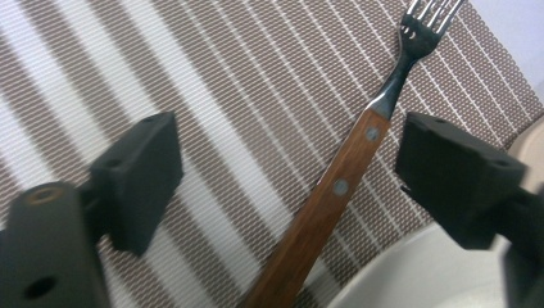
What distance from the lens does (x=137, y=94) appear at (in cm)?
11.3

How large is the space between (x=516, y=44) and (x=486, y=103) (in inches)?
1.74

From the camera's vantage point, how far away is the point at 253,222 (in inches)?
4.46

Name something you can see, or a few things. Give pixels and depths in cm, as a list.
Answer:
- fork (334, 193): 11.0 cm

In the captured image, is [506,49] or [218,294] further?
[506,49]

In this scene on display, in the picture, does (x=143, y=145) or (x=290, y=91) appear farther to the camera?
(x=290, y=91)

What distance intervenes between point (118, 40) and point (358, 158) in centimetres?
11.1

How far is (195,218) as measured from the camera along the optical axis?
110 mm

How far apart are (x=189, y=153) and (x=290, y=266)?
0.059 m

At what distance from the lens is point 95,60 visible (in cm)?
11.2

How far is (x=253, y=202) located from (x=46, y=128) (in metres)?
0.084

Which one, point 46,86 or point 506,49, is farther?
point 506,49

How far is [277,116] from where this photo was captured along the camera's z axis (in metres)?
0.123

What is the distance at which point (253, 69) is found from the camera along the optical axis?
12.5 centimetres

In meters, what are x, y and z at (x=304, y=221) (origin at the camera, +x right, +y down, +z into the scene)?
(0.013, 0.027, 0.109)

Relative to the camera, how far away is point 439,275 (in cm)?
9.5

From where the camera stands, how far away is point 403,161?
95 mm

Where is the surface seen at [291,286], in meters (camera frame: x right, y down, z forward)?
(0.008, 0.047, 0.099)
